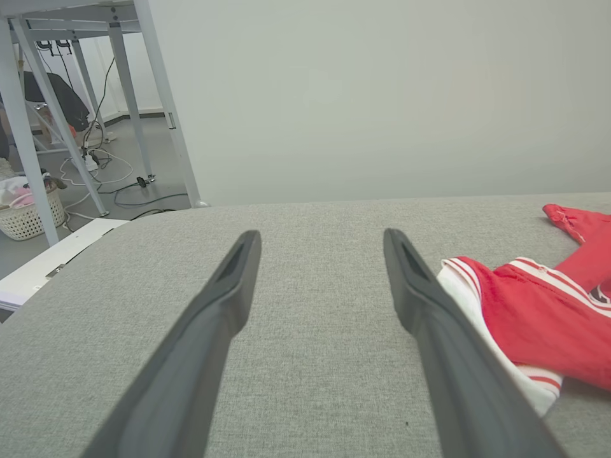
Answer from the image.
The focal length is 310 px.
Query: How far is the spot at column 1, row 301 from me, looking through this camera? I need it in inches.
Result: Approximately 24.4in.
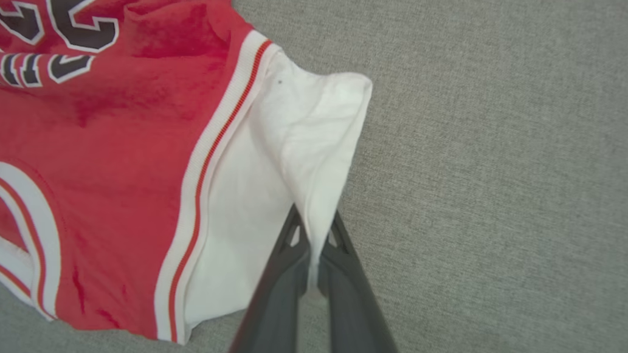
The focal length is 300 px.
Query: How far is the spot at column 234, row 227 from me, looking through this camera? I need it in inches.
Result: Approximately 5.7in.
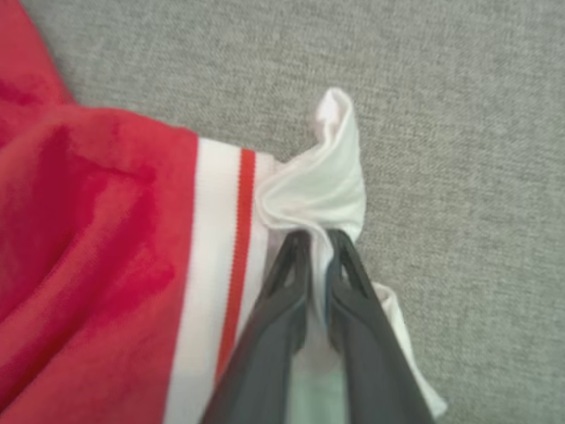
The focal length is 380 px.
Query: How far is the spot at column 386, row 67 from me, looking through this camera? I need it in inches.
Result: Approximately 4.1in.
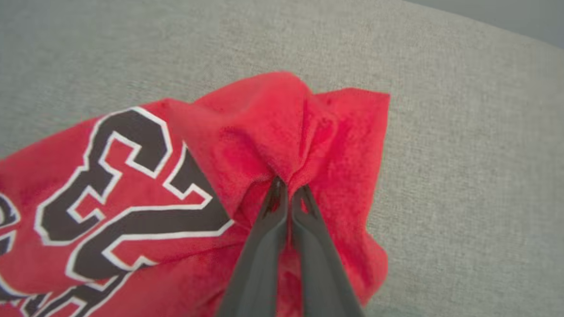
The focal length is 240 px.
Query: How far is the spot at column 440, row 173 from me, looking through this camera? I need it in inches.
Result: Approximately 5.8in.
